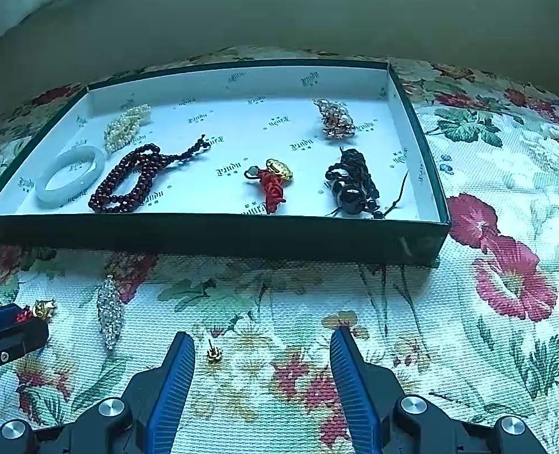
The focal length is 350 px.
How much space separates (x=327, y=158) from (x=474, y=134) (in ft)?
0.490

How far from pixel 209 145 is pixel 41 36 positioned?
529 millimetres

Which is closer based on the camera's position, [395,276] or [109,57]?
[395,276]

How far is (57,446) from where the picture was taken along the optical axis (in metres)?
0.055

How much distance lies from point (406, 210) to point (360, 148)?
0.233ft

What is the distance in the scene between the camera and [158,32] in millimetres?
491

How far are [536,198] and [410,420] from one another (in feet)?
0.779

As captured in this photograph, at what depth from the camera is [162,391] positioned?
76 millimetres

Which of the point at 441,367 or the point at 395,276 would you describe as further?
the point at 395,276

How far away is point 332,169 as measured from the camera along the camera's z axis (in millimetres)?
230

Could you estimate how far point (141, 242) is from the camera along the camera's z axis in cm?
19.4

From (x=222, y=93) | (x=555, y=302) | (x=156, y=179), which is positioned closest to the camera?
(x=555, y=302)

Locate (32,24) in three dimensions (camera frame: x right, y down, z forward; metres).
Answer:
(-0.451, -0.394, 0.447)

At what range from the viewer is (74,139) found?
1.034ft

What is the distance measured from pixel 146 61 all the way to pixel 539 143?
58.4 centimetres

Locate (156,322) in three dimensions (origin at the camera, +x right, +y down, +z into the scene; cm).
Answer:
(-6.5, 5.0, 17.1)

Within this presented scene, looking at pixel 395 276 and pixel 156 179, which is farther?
pixel 156 179

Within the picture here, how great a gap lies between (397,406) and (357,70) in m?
0.305

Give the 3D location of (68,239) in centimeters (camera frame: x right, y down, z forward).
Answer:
(-14.0, 0.6, 20.1)

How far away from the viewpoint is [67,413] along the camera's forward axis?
0.134 metres

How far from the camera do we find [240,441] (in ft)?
0.421

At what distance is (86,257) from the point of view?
20.4 cm

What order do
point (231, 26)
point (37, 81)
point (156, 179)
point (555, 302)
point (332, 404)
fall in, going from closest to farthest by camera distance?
1. point (332, 404)
2. point (555, 302)
3. point (156, 179)
4. point (231, 26)
5. point (37, 81)
